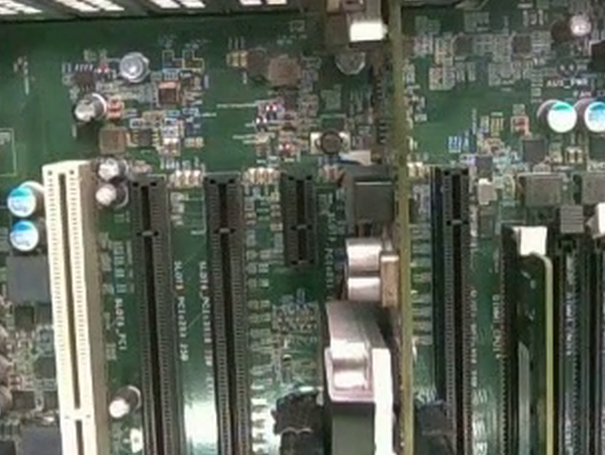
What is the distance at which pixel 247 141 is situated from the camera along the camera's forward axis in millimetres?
215

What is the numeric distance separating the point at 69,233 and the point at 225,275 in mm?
43

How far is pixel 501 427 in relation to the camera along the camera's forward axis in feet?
0.741

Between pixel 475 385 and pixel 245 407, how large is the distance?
2.56 inches

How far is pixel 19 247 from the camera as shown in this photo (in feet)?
0.691

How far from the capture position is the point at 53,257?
0.206 m

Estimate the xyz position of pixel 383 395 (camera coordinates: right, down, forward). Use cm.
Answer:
(1.4, 2.9, 13.7)

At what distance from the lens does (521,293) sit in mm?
207

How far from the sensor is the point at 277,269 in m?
0.220

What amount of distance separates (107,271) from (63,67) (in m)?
0.057

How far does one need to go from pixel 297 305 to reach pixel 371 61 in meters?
0.070

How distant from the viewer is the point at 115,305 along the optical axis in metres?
0.221

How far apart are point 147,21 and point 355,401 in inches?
4.90

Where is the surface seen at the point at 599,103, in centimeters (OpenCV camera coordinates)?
(7.8, -3.3, 20.4)

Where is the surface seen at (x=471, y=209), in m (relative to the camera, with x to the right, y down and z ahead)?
(0.047, -0.005, 0.217)

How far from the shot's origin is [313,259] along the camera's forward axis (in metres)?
0.212

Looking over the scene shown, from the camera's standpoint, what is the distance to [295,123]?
21.4cm

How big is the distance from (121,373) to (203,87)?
0.083 m
